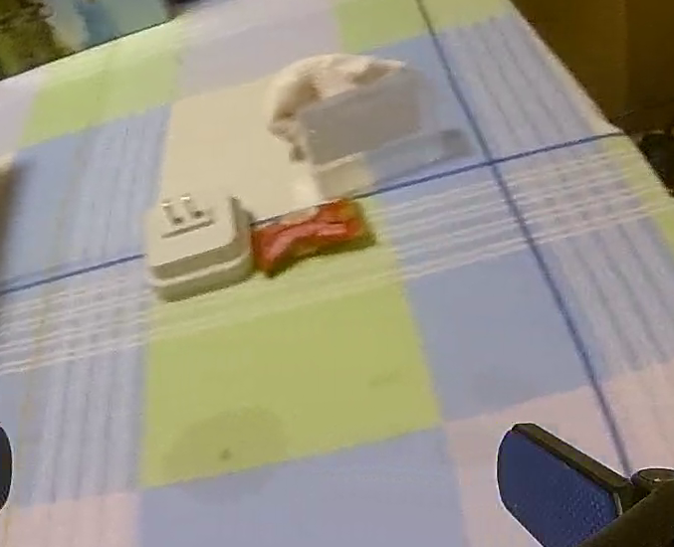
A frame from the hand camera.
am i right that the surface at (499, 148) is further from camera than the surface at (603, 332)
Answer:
Yep
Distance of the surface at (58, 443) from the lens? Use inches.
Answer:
About 14.6 in
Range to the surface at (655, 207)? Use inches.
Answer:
About 15.7 in
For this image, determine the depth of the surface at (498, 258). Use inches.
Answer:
About 15.8 in
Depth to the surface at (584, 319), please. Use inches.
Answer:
About 14.2 in
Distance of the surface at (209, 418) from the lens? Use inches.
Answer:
About 14.4 in
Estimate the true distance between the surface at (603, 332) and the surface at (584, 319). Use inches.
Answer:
About 0.5 in
